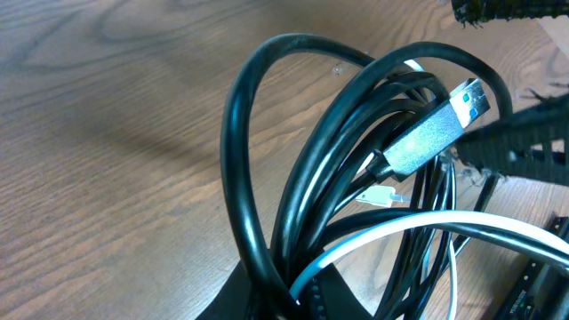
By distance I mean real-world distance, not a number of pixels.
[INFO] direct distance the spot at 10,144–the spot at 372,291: 45.4 centimetres
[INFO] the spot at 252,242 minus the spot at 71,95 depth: -26.2 centimetres
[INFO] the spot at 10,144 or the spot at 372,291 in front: the spot at 10,144
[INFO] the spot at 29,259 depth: 28.5 centimetres
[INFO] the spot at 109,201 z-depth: 31.7 centimetres
